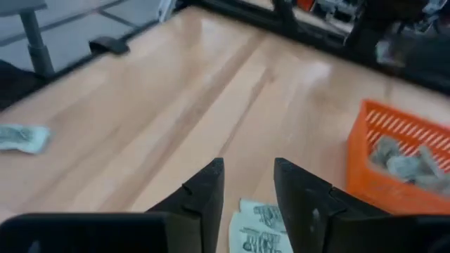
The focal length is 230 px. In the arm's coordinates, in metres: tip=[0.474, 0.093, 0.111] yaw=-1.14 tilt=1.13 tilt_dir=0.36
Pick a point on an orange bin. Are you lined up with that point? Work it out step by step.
Orange bin: pixel (375, 187)
Where the gripper would land if lowered straight down: (219, 243)
Offset right in the picture ≈ 0.140 m
Offset up in the picture ≈ 0.044 m
Picture right, in the arm's axes = (cos(yaw), sin(yaw)) = (cos(-1.14), sin(-1.14)) = (0.418, -0.909)
Picture up, in the arm's axes = (-sin(yaw), cos(yaw)) = (0.909, 0.418)
Move = offset right · picture right + offset up · picture up = 0.140 · (0.418, -0.909) + 0.044 · (0.909, 0.418) = (0.099, -0.109) m
Goal = tip + move = (0.474, 0.093) + (0.099, -0.109) = (0.573, -0.016) m
Length of the move = √(0.099² + (-0.109)²) = 0.147 m
Lined up (within 0.02 m)? 0.147 ≥ 0.02, so no
